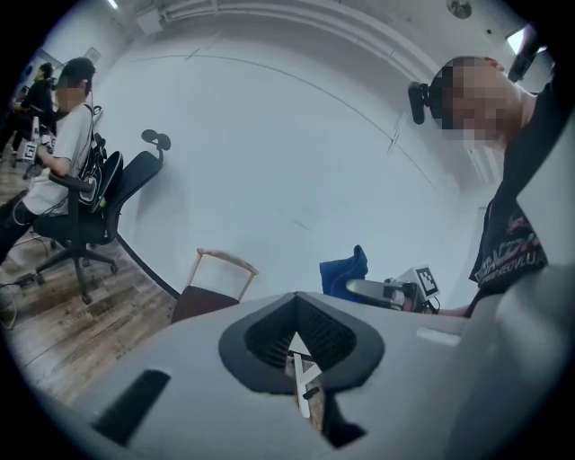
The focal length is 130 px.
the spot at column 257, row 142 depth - 86.2 centimetres
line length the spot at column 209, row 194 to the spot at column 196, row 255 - 46.2 centimetres
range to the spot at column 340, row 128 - 89.7 centimetres
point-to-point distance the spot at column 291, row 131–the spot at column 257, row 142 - 26.3 centimetres
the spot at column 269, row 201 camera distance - 89.7 centimetres
